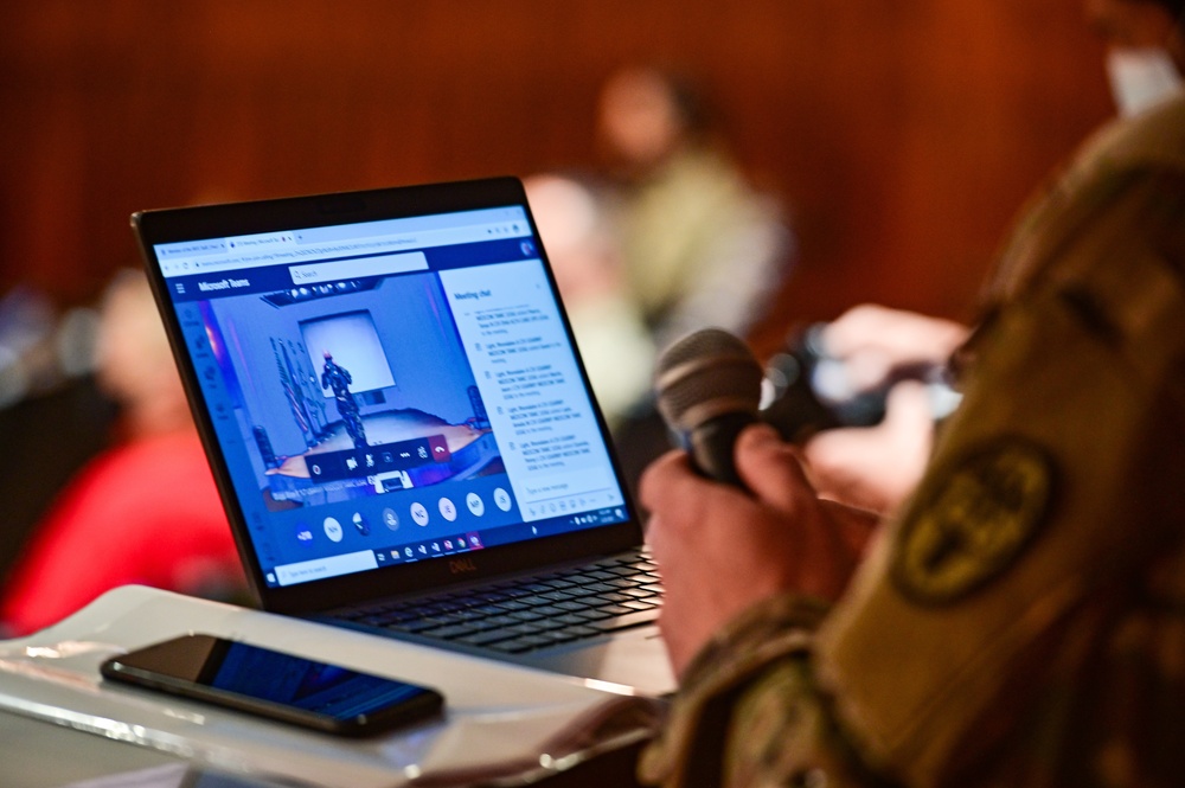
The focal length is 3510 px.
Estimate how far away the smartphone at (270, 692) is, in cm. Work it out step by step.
Opposite edges: (131, 651), (422, 721)
Actual size across the line of sight ≈ 15.5 cm
Size in the image = sqrt((422 - 131)^2 + (721 - 651)^2) = 299 px
Depth = focal length * actual size / size in the image = 3510 * 15.5 / 299 = 182.0 cm
